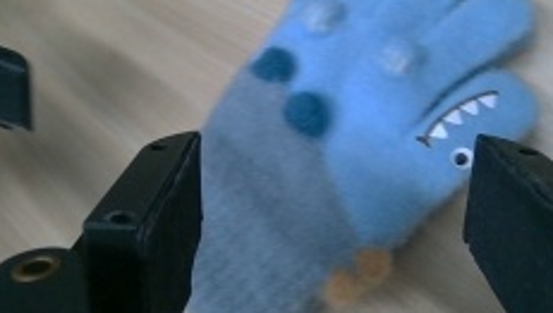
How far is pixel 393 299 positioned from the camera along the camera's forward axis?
14.4cm

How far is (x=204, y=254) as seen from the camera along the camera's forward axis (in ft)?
0.50

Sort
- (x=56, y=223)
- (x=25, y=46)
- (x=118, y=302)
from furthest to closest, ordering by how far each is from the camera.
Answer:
(x=25, y=46) → (x=56, y=223) → (x=118, y=302)

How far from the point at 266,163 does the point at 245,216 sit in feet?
0.05

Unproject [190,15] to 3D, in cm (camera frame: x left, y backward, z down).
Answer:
(3.5, -21.2, -5.8)

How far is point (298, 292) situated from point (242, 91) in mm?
64

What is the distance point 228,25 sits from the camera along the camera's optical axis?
201mm

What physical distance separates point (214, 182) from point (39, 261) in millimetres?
89

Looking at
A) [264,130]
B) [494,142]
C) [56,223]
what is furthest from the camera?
[56,223]

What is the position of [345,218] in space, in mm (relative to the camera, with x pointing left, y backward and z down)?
(-19, -143, 17)

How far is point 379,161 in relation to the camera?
0.15m

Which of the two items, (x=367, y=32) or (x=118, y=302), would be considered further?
(x=367, y=32)

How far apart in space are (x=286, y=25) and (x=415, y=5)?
4.3 centimetres

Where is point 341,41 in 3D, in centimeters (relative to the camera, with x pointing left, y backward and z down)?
(-2.1, -16.4, -3.7)

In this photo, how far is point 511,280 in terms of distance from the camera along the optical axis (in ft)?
0.28

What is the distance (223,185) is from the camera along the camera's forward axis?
0.15 meters

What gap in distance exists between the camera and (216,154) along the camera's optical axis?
159 millimetres

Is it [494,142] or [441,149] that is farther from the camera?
[441,149]

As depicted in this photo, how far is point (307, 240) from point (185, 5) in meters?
0.12

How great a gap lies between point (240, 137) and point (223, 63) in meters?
0.05

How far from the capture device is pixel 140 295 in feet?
0.23

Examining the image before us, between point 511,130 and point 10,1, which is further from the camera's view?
point 10,1

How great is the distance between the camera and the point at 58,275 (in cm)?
6.6
